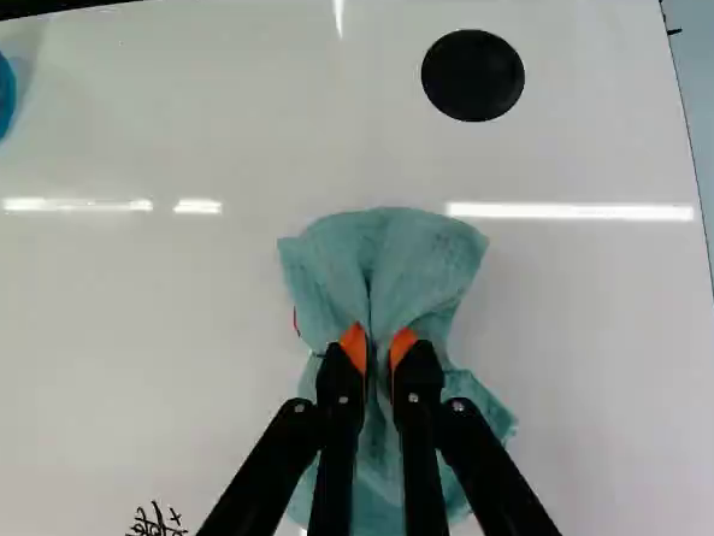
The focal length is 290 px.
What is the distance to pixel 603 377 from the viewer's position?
202 millimetres

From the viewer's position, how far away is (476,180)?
23.6 cm

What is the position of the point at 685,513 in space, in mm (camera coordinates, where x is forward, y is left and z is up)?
(179, -249, -186)

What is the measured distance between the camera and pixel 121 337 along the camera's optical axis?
0.782 feet

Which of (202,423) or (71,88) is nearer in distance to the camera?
(202,423)

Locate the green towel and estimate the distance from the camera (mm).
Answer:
(406, 265), 178 mm

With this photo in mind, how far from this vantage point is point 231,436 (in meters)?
0.218

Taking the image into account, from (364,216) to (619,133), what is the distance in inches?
9.31

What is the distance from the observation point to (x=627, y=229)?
219 millimetres

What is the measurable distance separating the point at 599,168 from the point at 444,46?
6.73 inches

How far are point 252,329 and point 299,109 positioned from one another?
192 millimetres

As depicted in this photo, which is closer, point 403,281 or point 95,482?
point 403,281

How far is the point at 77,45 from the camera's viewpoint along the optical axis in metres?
0.290

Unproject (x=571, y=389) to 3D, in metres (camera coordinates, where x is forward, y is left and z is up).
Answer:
(0.202, -0.163, -0.093)

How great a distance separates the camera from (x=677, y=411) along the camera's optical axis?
0.192 metres

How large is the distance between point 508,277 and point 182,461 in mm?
290

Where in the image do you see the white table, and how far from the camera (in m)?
[594, 345], 0.206 m

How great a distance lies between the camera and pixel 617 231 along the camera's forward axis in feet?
0.720

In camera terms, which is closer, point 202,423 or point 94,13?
point 202,423

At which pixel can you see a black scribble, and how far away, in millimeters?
[158,534], 210 millimeters
